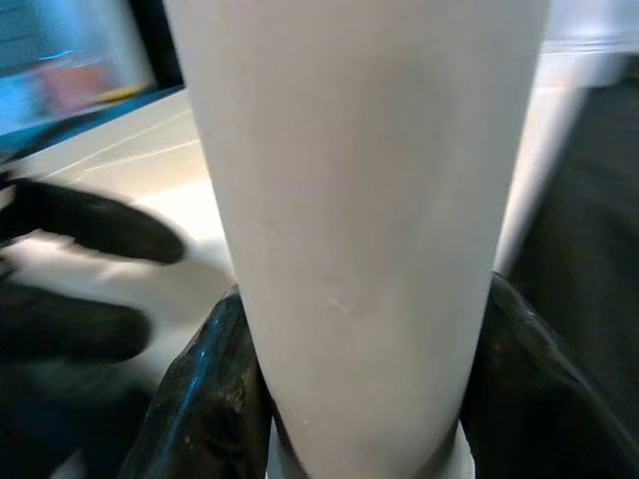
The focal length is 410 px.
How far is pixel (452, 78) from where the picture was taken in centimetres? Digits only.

4.8

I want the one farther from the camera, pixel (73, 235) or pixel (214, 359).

pixel (73, 235)

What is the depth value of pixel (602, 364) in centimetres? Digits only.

15.5

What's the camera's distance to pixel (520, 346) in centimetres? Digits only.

6.0

